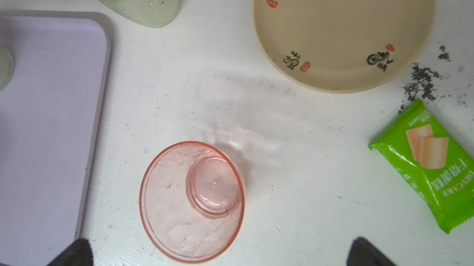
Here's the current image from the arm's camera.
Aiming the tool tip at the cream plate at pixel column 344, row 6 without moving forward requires 117 mm to the right and 52 mm up.
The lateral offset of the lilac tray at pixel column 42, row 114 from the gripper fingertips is 201 mm to the left.
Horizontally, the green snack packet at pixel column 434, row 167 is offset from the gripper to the right.
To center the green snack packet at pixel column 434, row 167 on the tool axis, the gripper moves 163 mm to the right and 43 mm down.
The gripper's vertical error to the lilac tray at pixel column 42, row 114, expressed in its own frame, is 60 mm down.
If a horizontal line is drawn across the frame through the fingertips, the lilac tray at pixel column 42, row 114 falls above it.
